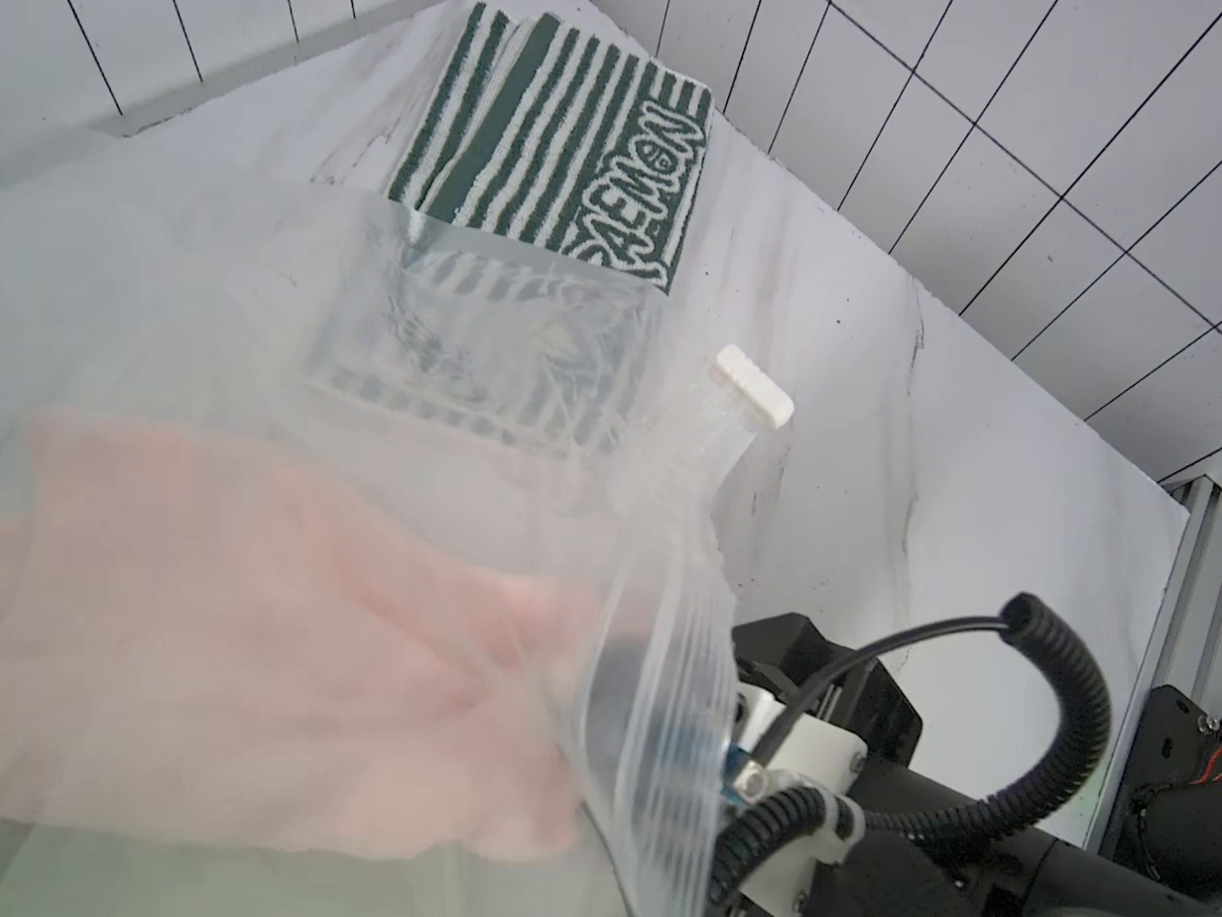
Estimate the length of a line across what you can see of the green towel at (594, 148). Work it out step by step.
Physical size ≈ 18.9 cm
Endpoints: (434, 98), (697, 181)
Size in the image = sqrt((697 - 434)^2 + (181 - 98)^2) = 276 px
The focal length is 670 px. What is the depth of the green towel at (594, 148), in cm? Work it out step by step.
Depth = focal length * physical size / size in the image = 670 * 18.9 / 276 = 45.9 cm
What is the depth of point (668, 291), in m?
0.447
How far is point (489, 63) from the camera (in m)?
0.478
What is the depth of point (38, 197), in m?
0.365
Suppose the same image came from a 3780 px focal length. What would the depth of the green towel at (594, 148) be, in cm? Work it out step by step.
Depth = focal length * physical size / size in the image = 3780 * 18.9 / 276 = 258.8 cm
